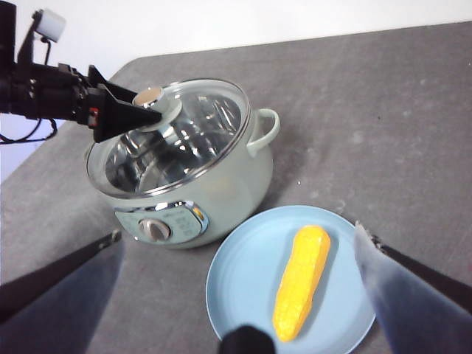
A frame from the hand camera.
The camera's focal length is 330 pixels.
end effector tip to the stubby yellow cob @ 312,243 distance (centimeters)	26
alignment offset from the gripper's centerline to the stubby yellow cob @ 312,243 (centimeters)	8 right, then 14 down
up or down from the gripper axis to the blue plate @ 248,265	down
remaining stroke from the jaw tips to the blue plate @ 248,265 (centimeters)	24
